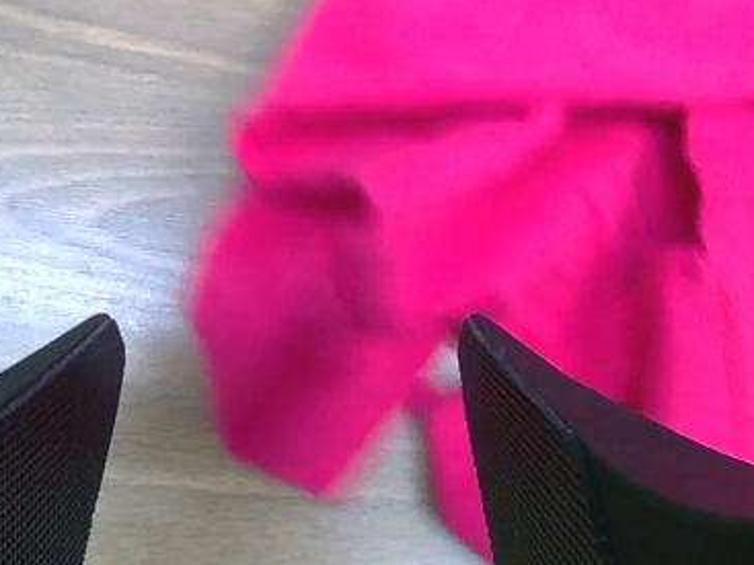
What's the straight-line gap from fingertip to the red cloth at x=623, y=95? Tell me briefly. Around 11.9 centimetres to the red cloth.
